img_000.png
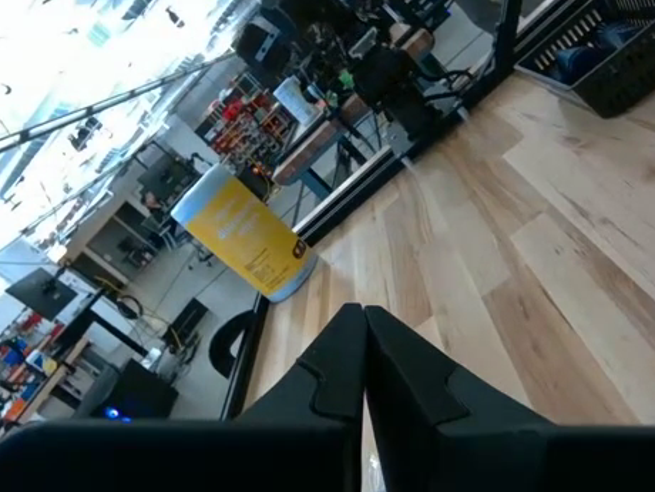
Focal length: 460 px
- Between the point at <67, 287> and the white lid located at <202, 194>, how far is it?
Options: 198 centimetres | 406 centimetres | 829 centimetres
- 406 centimetres
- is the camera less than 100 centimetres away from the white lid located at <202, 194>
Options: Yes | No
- Yes
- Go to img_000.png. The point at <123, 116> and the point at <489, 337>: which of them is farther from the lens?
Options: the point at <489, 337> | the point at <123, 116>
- the point at <123, 116>
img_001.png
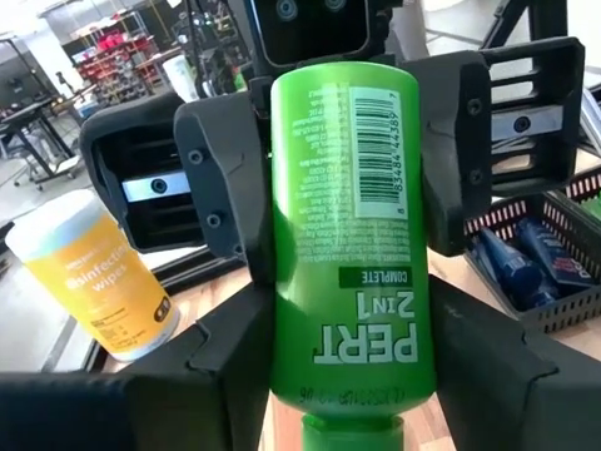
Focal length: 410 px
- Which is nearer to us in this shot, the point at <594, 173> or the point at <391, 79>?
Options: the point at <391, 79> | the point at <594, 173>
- the point at <391, 79>
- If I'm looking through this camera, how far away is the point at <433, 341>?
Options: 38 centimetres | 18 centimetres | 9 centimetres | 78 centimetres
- 9 centimetres
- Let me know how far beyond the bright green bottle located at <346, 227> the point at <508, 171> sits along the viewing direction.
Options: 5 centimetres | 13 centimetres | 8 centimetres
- 8 centimetres
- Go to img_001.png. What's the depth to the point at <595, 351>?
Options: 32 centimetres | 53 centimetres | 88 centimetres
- 32 centimetres
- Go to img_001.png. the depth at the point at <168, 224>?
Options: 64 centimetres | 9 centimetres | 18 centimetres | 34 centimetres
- 18 centimetres
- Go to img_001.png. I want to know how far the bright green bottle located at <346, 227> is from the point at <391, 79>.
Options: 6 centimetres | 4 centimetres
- 4 centimetres
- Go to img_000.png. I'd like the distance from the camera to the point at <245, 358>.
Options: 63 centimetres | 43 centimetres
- 63 centimetres
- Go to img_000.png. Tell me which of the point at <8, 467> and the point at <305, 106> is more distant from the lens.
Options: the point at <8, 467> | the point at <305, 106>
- the point at <305, 106>
